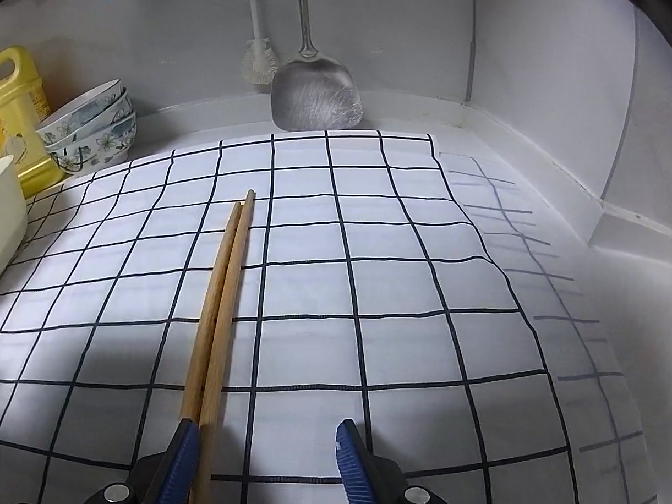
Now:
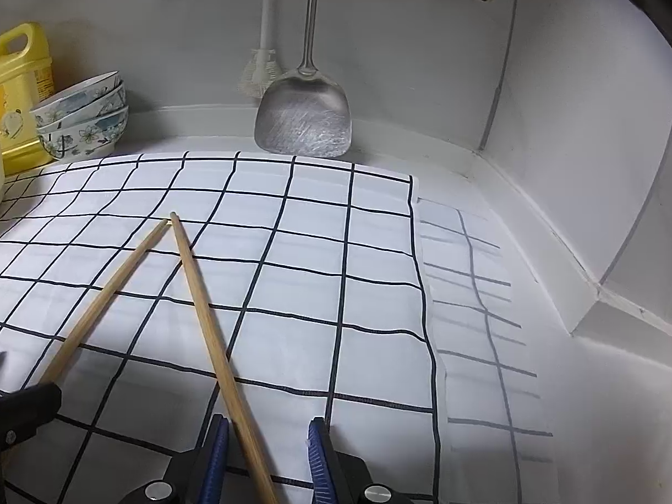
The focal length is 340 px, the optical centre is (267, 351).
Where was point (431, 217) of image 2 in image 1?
[455, 166]
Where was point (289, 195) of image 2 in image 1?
[334, 165]
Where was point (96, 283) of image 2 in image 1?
[191, 265]
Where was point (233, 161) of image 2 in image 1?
[270, 143]
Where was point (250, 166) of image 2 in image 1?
[287, 145]
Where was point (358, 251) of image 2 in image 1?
[410, 202]
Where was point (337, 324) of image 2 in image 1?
[426, 260]
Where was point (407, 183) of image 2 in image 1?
[427, 141]
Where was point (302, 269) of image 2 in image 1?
[377, 222]
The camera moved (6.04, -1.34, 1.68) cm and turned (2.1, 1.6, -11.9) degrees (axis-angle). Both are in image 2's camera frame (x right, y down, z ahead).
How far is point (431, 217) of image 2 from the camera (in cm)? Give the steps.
Match in image 1: (455, 166)
Lens distortion: too large to triangulate
Depth by eye ≈ 22.1 cm
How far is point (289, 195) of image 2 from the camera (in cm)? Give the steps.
Match in image 1: (334, 165)
Lens distortion: too large to triangulate
Depth by eye ≈ 23.3 cm
